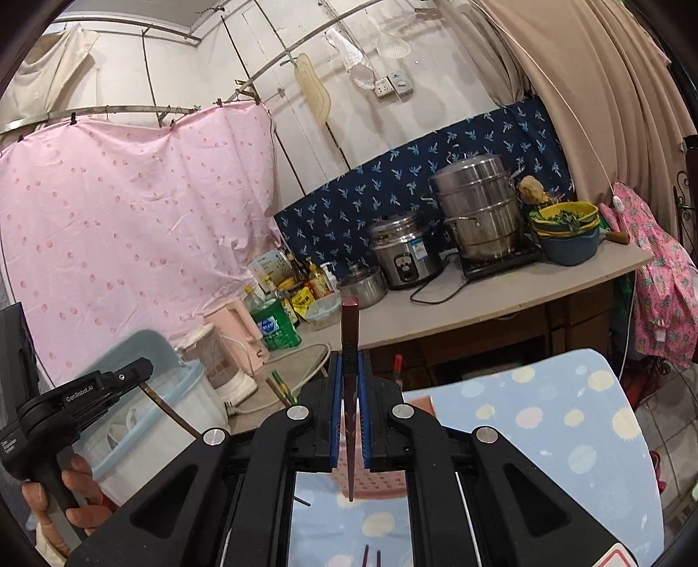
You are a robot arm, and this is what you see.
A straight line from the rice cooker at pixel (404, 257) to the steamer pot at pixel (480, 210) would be 0.33 meters long.
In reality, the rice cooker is 0.19 meters wide.
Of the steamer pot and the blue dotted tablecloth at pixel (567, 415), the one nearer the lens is the blue dotted tablecloth.
